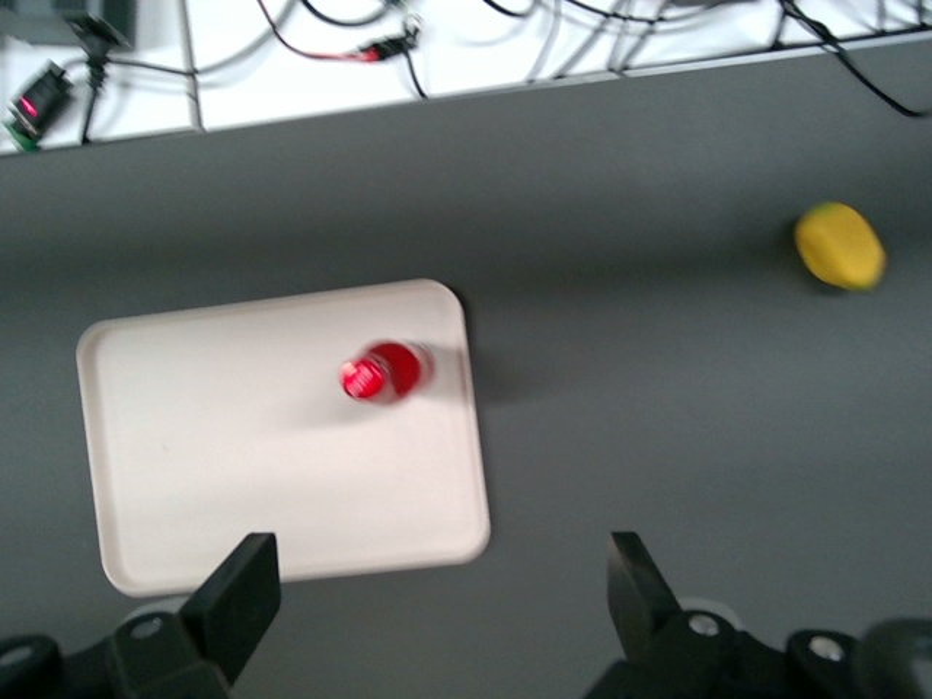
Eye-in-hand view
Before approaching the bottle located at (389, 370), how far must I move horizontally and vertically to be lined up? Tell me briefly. I'd say 4.9 cm left and 1.0 cm up.
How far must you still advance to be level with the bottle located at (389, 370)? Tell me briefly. Estimated 23.3 cm.
